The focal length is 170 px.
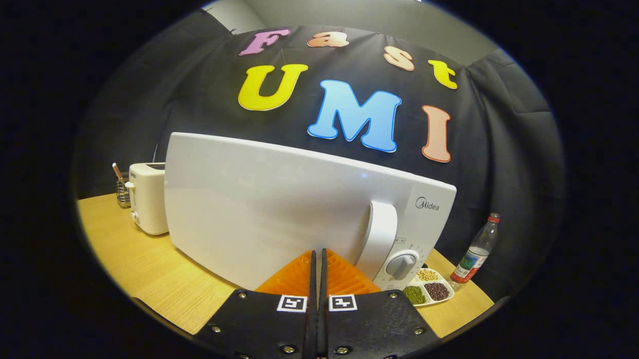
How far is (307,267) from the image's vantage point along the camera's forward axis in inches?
4.23

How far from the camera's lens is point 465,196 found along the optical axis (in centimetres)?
53.3

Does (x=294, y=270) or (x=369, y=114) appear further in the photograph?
(x=369, y=114)

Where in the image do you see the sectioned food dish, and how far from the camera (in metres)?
(429,291), 0.188 metres

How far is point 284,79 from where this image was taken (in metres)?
0.58

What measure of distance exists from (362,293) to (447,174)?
0.69 metres

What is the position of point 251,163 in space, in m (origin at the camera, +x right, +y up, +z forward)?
(-0.061, 0.016, 0.141)

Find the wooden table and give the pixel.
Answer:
[142,265]

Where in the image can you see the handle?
(378, 234)

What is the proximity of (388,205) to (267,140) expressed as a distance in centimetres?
55.4

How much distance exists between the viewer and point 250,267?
0.514 feet

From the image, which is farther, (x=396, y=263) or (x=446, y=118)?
(x=446, y=118)

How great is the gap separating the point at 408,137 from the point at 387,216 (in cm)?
56.5

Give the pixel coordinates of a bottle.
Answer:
(476, 250)

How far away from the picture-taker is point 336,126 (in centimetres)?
57.0

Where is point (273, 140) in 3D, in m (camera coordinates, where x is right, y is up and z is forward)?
(-0.166, 0.163, 0.584)

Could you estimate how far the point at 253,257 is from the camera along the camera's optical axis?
153 mm

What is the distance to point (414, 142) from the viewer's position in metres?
0.55

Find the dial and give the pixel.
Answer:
(401, 265)

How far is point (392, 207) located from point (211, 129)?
0.76m

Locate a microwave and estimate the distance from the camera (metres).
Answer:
[275,208], 0.143 metres

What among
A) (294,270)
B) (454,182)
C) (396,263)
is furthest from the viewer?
(454,182)

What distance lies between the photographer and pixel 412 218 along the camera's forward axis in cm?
12.9
